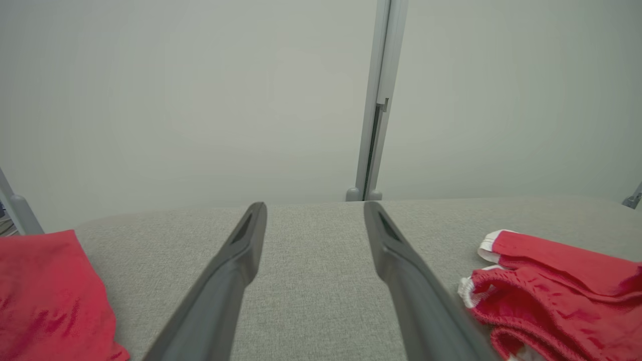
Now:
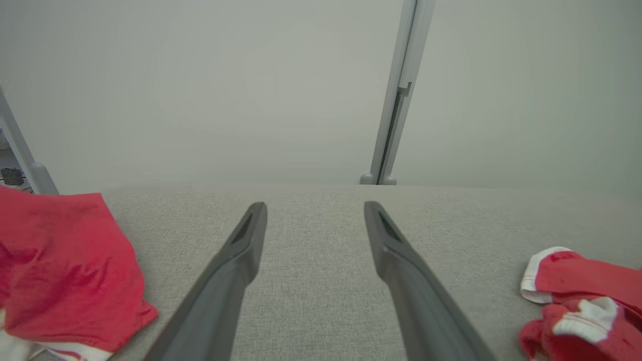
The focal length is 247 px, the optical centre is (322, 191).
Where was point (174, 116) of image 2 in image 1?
[156, 142]
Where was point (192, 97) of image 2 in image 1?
[173, 122]
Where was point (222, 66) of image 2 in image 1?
[202, 91]
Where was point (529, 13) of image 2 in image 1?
[496, 28]
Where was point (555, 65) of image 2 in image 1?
[525, 75]
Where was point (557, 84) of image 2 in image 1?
[529, 93]
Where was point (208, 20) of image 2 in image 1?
[186, 48]
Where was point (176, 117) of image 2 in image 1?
[158, 143]
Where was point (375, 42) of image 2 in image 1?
[350, 62]
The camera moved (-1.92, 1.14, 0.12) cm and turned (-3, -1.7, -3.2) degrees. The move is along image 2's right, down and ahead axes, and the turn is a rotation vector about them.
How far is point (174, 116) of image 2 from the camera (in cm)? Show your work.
Same point in image 1: (156, 142)
Lens distortion: small
Corrected for the turn = (156, 142) rotated by (3, 1.7, 3.2) degrees = (168, 121)
Disparity in x = 168 - 174 = -6 px, too small to triangulate
Estimated depth ~ 63.0 cm
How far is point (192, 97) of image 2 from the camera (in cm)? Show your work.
Same point in image 1: (173, 122)
Lens distortion: small
Corrected for the turn = (173, 122) rotated by (3, 1.7, 3.2) degrees = (185, 101)
Disparity in x = 185 - 192 = -7 px, too small to triangulate
Estimated depth ~ 60.9 cm
